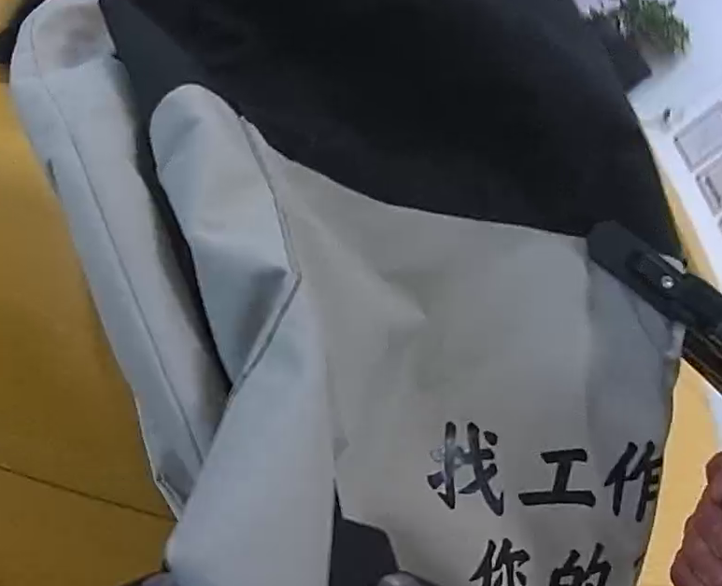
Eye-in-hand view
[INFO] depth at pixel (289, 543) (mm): 79
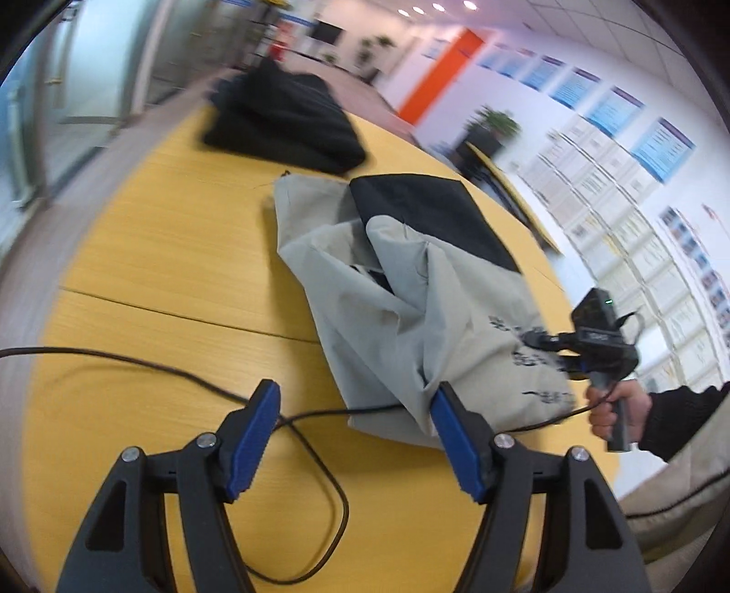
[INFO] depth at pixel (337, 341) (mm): 198
